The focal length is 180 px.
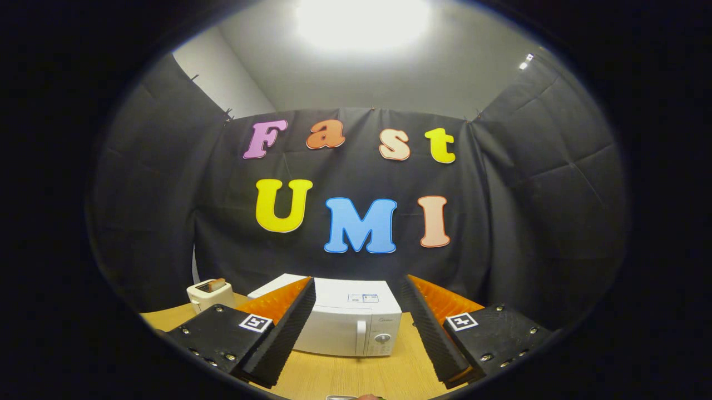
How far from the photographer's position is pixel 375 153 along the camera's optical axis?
99.4 cm

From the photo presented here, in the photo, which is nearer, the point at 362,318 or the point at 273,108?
the point at 362,318

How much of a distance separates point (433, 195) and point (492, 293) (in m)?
0.693

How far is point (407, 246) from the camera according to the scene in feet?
2.857

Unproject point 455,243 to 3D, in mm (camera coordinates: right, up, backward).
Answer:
(499, -220, -856)

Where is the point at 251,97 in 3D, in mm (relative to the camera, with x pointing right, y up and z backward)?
(-1430, 1644, -1609)

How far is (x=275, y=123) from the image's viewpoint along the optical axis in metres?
1.042

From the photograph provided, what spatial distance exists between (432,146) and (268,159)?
1.017m

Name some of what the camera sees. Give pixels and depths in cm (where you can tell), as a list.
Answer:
- small sticker (362, 298): 46.8 cm
- small cream toaster (209, 294)
- wooden table (356, 375)
- bright light (361, 22)
- round knob (382, 338): 34.4 cm
- tall white handle (360, 336): 34.1 cm

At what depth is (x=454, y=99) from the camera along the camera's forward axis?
1834 millimetres

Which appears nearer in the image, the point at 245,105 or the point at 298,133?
the point at 298,133

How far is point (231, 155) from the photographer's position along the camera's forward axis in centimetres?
96.1

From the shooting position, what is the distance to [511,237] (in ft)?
2.082

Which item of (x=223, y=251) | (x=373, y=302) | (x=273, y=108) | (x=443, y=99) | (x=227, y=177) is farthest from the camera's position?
(x=273, y=108)

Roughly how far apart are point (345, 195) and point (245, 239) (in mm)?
617

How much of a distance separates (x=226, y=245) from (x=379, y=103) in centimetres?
258.1

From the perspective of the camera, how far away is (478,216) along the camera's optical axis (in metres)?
0.832

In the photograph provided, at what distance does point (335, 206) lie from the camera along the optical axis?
90.6 cm
